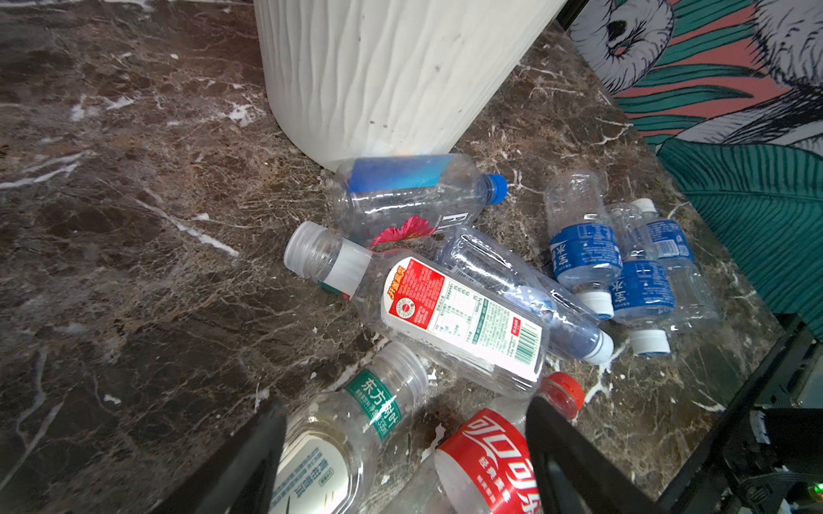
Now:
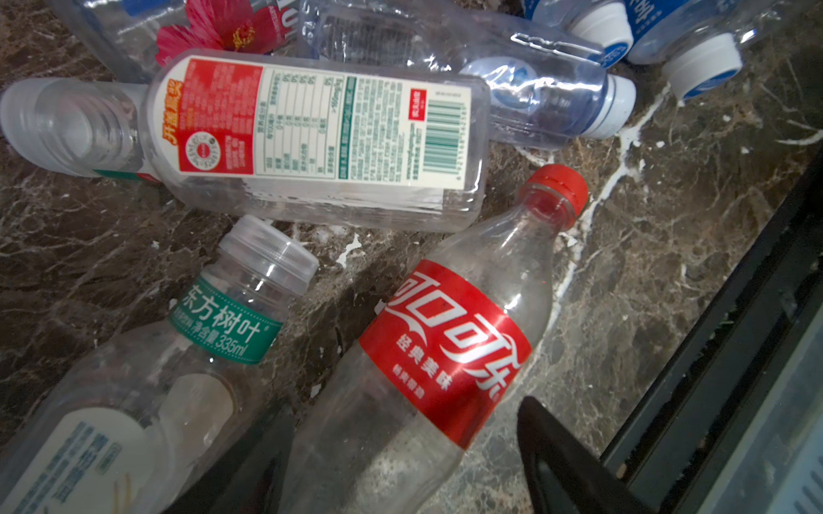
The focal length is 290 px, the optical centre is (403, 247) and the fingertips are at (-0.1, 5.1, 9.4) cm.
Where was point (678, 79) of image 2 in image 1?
[635, 343]
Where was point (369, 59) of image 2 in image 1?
[483, 279]
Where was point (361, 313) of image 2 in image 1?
[426, 429]
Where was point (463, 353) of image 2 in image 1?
[518, 482]
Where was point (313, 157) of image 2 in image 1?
[460, 334]
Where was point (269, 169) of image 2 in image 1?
[435, 330]
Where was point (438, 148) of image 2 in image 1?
[522, 353]
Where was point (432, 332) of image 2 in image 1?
[501, 461]
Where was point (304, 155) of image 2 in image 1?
[455, 330]
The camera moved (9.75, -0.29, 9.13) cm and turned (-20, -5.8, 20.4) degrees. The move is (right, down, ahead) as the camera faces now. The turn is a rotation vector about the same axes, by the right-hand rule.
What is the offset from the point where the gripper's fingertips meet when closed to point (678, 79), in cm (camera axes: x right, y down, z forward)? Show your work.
In image 1: (635, 343)
Lens distortion: small, but non-square pixels can throw off triangulation
Depth by eye ≈ 18.3 cm
Right of the camera ≈ 17.5 cm
Down from the camera ≈ -9.9 cm
Offset = (right, down, depth) - fingertips = (17.5, -9.9, 18.3) - (-0.1, 5.1, 9.4) = (17.6, -15.0, 8.9) cm
Would closing now pinch that exact spot? no
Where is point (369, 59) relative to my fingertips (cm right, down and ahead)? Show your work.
In image 1: (483, 279)
Lens distortion: small
Corrected for the turn = (483, 279) rotated by (20, 5.8, -20.4) degrees = (507, 139)
Parallax in x = 507 - 369 = 138 px
Pixels from centre = 507 - 403 = 104 px
Depth = (focal length × move right - pixels from centre × move ahead) / parallax = (290 × 9.75 - 104 × 9.13) / 138 = (2827.5 - 949.52) / 138 = 1877.98 / 138 = 13.6 cm
Right of the camera ≈ -1.6 cm
Down from the camera ≈ -8.3 cm
Offset = (right, down, depth) - fingertips = (-1.6, -8.3, 13.6) - (-0.1, 5.1, 9.4) = (-1.5, -13.4, 4.2) cm
Would closing now pinch that exact spot? no
